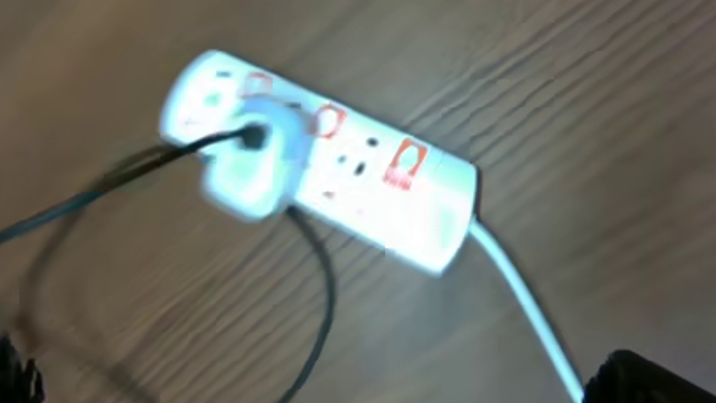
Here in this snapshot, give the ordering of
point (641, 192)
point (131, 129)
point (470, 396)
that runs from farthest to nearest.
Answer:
1. point (131, 129)
2. point (470, 396)
3. point (641, 192)

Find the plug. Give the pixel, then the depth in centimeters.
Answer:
(250, 175), 32.4 centimeters

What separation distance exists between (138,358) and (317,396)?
13.7cm

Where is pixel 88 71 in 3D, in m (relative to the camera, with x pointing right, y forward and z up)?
(-0.204, 0.416, 0.099)

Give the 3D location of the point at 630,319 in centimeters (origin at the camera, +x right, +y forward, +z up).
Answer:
(15.3, 33.3, -6.6)

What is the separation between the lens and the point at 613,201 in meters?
0.33

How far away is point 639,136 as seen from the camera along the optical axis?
0.33m

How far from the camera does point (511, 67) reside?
1.129 feet

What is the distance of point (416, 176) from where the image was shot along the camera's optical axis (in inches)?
13.06

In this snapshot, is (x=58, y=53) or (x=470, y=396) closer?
(x=470, y=396)

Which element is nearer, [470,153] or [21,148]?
[470,153]

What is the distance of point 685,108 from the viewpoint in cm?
32.3

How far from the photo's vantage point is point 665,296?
32.9 centimetres

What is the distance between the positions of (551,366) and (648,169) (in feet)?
0.41

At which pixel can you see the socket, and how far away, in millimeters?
(365, 180), 339 millimeters

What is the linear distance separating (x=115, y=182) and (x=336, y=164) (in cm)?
18.1

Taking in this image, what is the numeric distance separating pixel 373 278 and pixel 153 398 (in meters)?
0.19

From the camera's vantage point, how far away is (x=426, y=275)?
36.0 centimetres

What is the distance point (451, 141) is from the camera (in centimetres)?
35.3
